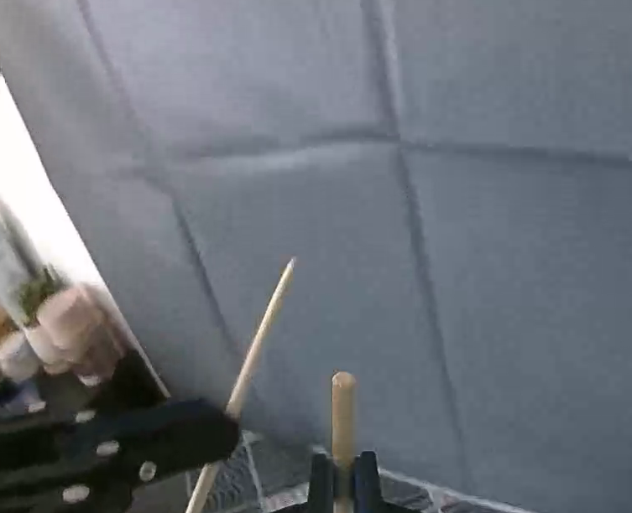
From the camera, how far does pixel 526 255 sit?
0.237 meters

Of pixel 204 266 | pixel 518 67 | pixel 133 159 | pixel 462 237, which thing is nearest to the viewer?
pixel 518 67

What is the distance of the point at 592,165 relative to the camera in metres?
0.196

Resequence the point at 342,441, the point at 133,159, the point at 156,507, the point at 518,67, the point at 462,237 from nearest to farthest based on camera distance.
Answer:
the point at 342,441
the point at 518,67
the point at 462,237
the point at 133,159
the point at 156,507

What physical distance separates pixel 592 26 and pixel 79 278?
56.5cm

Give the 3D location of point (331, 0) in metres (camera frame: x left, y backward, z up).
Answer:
(-0.006, -0.222, 0.121)

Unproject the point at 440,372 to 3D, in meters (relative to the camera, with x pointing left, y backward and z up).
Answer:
(-0.080, -0.319, -0.073)

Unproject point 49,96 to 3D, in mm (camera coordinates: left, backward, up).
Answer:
(226, -388, 145)

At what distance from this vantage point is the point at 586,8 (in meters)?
0.163

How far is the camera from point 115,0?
288mm

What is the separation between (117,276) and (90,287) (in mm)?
80

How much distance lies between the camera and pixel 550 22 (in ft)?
0.572

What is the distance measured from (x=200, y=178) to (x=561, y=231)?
0.229 meters

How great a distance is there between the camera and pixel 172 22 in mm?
276

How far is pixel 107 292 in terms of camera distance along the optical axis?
0.541m

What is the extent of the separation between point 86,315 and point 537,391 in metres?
0.476

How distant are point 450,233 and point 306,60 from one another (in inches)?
4.45

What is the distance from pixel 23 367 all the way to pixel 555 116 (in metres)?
0.656

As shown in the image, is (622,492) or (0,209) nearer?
(622,492)

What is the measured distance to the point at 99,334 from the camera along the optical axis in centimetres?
55.3

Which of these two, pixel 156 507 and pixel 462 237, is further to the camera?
pixel 156 507

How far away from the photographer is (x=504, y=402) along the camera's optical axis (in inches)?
11.95

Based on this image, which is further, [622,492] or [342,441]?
[622,492]
